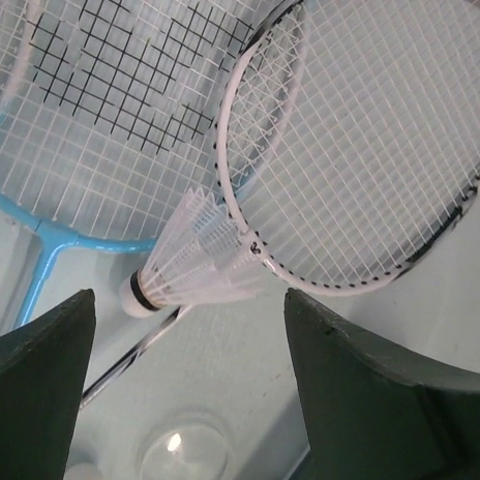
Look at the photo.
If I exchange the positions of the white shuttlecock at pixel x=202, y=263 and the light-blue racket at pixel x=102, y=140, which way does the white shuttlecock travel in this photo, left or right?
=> left
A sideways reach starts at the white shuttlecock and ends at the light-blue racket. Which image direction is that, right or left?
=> left
